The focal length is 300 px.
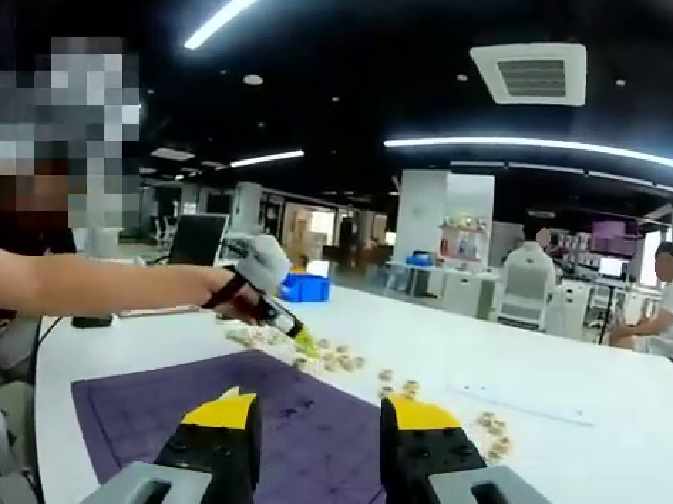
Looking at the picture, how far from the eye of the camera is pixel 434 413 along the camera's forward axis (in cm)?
8.9

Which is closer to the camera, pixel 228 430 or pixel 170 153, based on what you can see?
pixel 228 430

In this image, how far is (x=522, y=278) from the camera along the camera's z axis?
2.299m

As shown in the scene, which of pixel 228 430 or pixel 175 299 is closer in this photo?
pixel 228 430

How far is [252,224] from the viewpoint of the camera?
203.31 inches

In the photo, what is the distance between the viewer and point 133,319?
1.846 feet

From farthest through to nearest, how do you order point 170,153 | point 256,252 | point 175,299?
point 170,153, point 256,252, point 175,299

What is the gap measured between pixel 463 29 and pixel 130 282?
2.451 m

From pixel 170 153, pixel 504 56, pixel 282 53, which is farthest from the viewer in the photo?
pixel 170 153

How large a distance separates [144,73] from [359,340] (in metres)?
3.676

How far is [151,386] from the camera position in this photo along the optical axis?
0.337 m

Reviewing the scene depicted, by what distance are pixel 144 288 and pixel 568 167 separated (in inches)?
219.51

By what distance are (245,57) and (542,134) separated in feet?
11.452

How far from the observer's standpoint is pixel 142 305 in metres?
0.346

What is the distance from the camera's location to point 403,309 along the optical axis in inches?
41.50

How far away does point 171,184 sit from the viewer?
191.56 inches

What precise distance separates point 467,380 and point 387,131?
4.025 metres

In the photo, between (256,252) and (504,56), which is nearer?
(256,252)

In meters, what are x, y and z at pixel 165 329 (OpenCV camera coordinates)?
(-0.367, 0.167, 0.556)

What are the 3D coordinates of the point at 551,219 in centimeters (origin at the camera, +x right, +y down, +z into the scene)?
(404.3, -61.7, 455.5)

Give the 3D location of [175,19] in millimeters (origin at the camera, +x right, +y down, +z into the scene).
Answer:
(-1326, -2005, 1690)

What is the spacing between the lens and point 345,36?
6.650 feet

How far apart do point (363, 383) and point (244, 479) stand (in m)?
0.445
